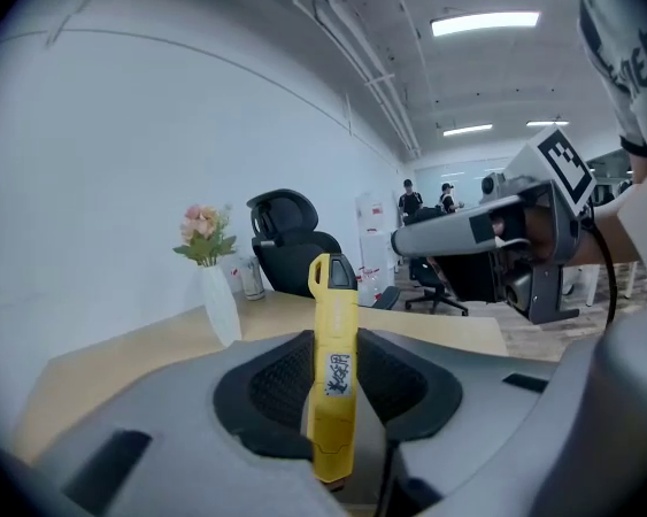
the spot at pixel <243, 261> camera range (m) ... 0.675
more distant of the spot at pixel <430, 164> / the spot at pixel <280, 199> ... spot at pixel <430, 164>
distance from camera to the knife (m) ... 0.097
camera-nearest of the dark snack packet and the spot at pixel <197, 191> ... Not found.
